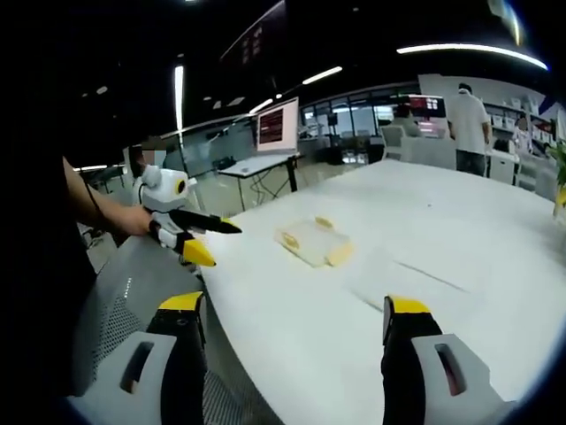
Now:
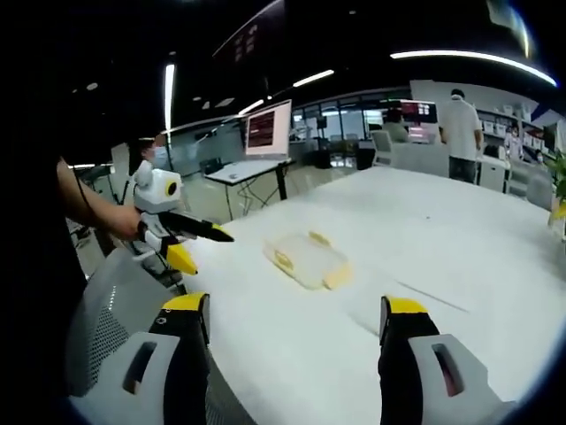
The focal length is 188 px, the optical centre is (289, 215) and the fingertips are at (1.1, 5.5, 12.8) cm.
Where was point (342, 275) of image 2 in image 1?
[345, 254]
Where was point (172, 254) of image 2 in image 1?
[189, 249]
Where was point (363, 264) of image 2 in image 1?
[366, 245]
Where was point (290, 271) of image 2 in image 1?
[296, 250]
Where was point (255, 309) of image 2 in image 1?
[263, 286]
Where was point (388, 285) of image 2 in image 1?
[390, 266]
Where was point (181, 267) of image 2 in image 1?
[198, 260]
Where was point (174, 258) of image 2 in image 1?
[191, 252]
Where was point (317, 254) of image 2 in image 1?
[322, 237]
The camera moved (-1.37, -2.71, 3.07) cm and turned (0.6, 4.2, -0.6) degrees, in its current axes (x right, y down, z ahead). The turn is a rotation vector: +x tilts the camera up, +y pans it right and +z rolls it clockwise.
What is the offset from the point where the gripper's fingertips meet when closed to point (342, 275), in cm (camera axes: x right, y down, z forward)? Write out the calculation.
Match in image 1: (345, 254)
Lens distortion: too large to triangulate
Depth by eye ≈ 31.8 cm
Right of the camera ≈ 9.5 cm
Down from the camera ≈ 10.8 cm
Offset = (right, down, depth) - fingertips = (9.5, 10.8, 31.8) - (1.1, 5.5, 12.8) = (8.4, 5.3, 19.0) cm
Between the fingers? no
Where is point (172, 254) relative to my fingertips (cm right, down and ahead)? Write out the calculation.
Match in image 1: (189, 249)
Lens distortion: too large to triangulate
Depth by eye ≈ 21.3 cm
Right of the camera ≈ -15.9 cm
Down from the camera ≈ 5.3 cm
Offset = (right, down, depth) - fingertips = (-15.9, 5.3, 21.3) - (1.1, 5.5, 12.8) = (-17.0, -0.2, 8.5) cm
Between the fingers? no
